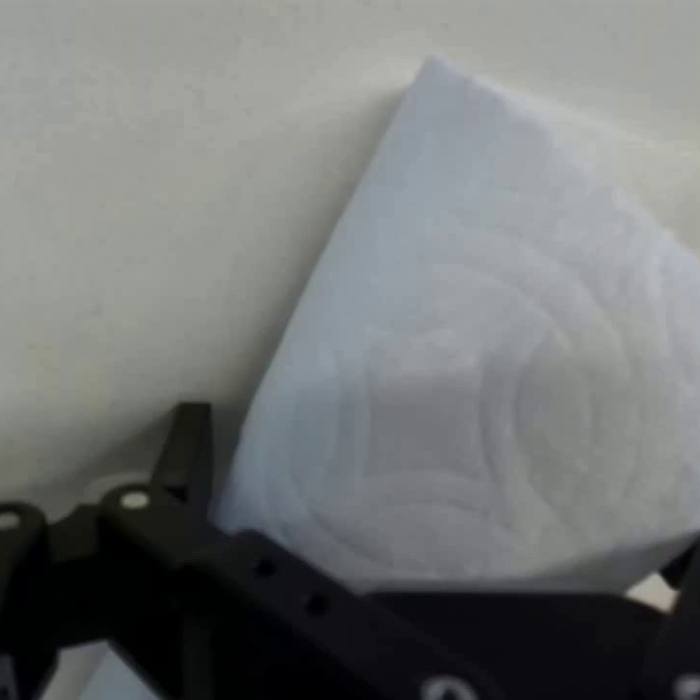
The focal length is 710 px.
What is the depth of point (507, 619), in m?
0.089
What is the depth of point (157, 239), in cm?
13.9
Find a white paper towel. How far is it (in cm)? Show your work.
Location: (475, 440)
Edges: (423, 579), (610, 186)
Apparent span = sqrt((610 - 423)^2 + (579 - 186)^2) = 435 px
Actual span ≈ 8.0 cm
Distance from the camera = focal length * actual span / apparent span = 710 * 8.0 / 435 = 13.1 cm
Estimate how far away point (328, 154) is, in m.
0.142
